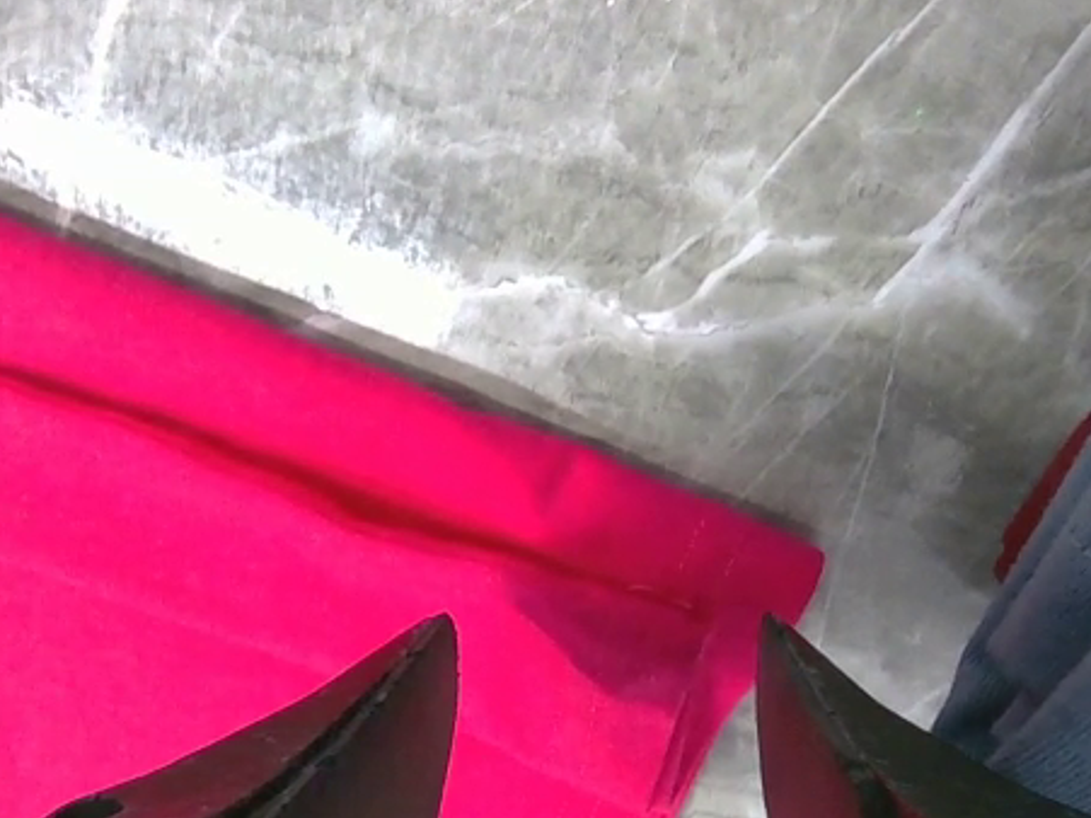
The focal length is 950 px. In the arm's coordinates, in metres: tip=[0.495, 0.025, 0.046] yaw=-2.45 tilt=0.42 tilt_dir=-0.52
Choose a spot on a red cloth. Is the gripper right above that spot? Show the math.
Red cloth: pixel (141, 514)
Where the gripper would land: (627, 567)
Error right in the picture ≈ -0.091 m
Error up in the picture ≈ 0.006 m
Picture right, in the arm's axes = (cos(yaw), sin(yaw)) = (cos(-2.45), sin(-2.45)) = (-0.770, -0.638)
Picture up, in the arm's axes = (-sin(yaw), cos(yaw)) = (0.638, -0.770)
Move = error right * picture right + error up * picture up = -0.091 * (-0.770, -0.638) + 0.006 * (0.638, -0.770) = (0.074, 0.053) m
Goal = tip + move = (0.495, 0.025) + (0.074, 0.053) = (0.569, 0.078) m
Length of the move = sqrt(0.074^2 + 0.053^2) = 0.091 m
Lined up (within 0.02 m)? 0.091 >= 0.02, so no
